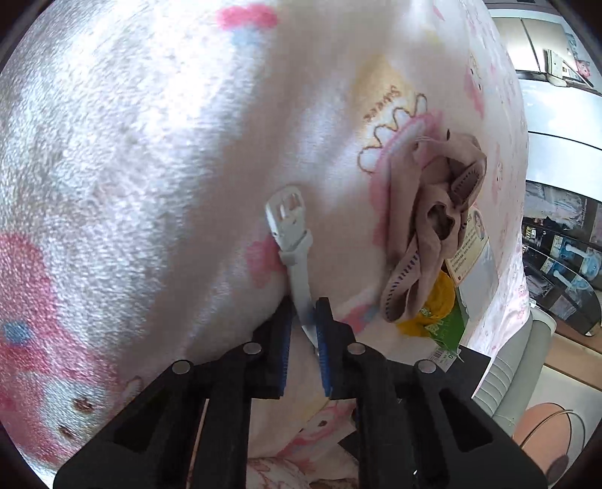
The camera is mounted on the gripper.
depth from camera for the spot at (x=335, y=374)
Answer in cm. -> 7.0 centimeters
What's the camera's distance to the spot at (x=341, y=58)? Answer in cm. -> 6.1 centimeters
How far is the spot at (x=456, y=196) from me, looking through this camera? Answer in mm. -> 124 millimeters
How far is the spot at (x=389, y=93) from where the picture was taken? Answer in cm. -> 8.2 centimeters
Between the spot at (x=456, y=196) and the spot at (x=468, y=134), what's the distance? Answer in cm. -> 7.2 centimeters
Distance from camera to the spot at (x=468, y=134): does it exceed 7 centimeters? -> Yes
